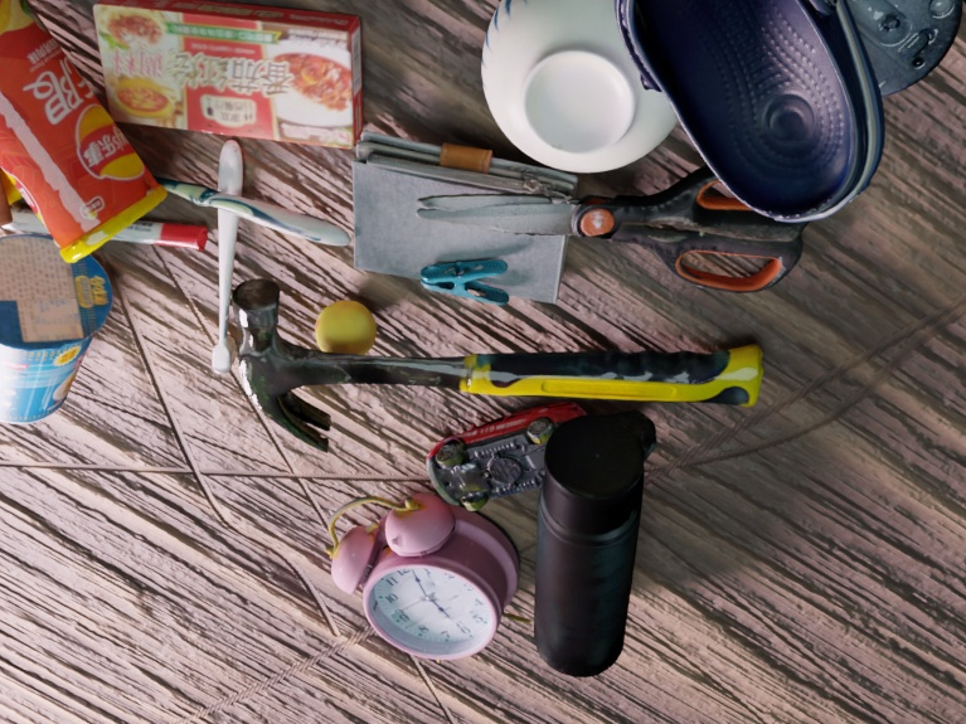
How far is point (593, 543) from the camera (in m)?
0.735
